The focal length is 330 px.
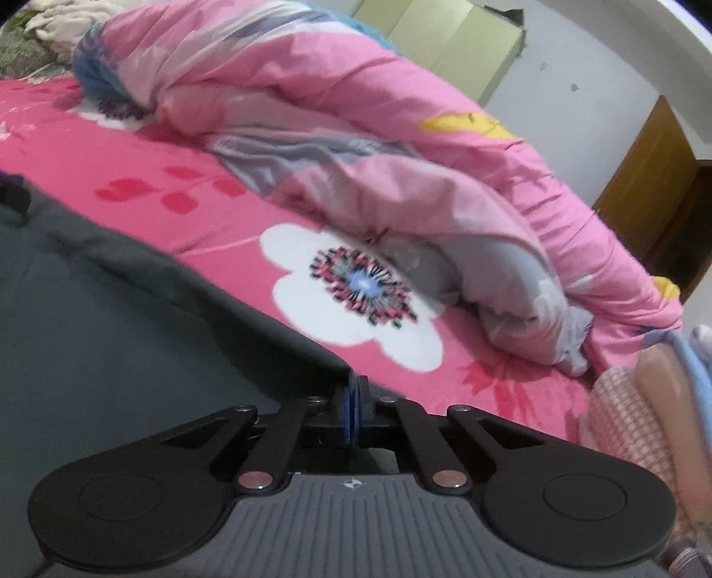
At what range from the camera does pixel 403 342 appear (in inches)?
12.82

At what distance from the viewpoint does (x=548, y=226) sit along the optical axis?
1.373 feet

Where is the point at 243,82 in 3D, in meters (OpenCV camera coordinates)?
(-0.156, -0.314, 0.378)

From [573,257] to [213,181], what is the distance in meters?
0.526

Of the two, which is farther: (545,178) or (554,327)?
(545,178)

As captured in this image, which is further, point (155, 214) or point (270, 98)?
point (270, 98)

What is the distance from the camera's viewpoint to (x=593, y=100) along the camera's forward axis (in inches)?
61.76

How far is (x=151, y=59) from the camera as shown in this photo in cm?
33.7

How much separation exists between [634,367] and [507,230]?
0.241 meters

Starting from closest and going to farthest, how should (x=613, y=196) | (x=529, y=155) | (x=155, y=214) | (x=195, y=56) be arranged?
(x=155, y=214), (x=195, y=56), (x=529, y=155), (x=613, y=196)

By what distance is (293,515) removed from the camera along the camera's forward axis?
0.158ft

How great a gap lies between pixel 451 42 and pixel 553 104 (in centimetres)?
86.0

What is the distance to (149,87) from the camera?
372mm

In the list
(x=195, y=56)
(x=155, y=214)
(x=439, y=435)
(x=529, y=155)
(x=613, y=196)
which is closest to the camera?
(x=439, y=435)

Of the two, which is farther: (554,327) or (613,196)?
(613,196)

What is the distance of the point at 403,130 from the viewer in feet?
1.311

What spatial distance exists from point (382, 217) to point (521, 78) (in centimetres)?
230.7

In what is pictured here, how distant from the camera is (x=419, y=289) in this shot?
42.9 cm

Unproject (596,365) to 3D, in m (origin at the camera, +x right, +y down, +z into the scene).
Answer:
(0.423, 0.108, 0.459)

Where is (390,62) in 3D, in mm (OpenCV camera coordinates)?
(52, -333, 370)

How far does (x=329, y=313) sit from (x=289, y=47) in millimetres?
362

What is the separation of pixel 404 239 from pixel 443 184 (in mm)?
91

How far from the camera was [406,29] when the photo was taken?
1553 millimetres
